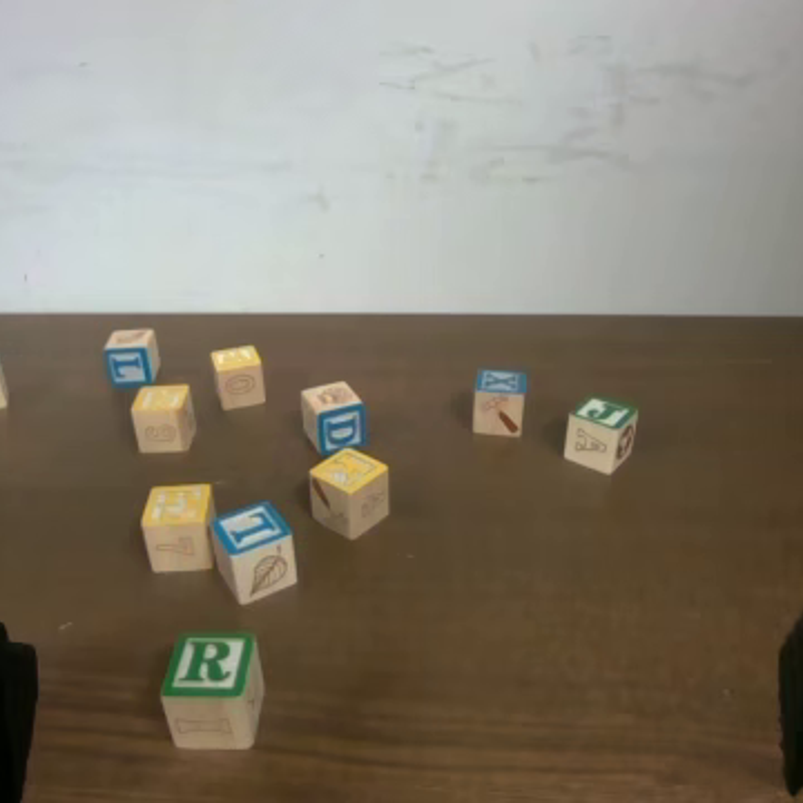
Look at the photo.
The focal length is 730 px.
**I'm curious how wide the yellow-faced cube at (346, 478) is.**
40 mm

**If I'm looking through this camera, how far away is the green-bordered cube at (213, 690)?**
259 mm

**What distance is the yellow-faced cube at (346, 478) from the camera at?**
370 mm

